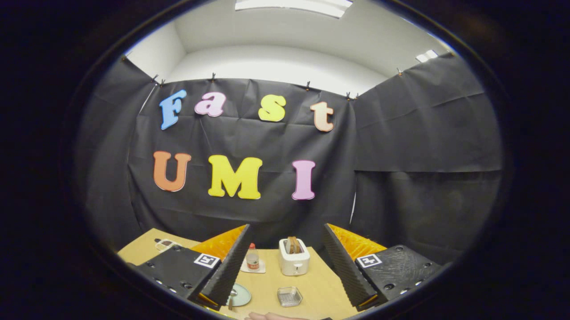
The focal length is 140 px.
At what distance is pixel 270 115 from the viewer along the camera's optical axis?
98.3 centimetres

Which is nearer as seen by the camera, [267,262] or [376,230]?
[267,262]

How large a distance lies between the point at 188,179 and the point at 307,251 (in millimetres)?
866

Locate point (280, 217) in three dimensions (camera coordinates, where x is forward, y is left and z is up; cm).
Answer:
(90.1, 6.0, -42.2)

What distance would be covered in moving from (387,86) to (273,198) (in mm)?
1151

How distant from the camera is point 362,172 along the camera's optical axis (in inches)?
36.88

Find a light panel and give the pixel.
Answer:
(294, 5)

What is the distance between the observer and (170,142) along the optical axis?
0.755 metres

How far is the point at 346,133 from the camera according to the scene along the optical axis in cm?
104.6

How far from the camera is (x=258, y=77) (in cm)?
104.0

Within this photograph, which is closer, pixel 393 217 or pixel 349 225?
pixel 393 217

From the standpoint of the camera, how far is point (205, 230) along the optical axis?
0.752 metres

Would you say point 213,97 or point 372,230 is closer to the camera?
point 372,230

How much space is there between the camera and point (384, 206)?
658 millimetres

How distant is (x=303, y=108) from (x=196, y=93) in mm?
904

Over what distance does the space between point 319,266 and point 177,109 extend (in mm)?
1550

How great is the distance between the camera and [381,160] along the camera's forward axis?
733 mm

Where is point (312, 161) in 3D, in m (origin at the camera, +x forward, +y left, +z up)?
(0.983, -0.163, 0.011)

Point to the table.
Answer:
[311,280]
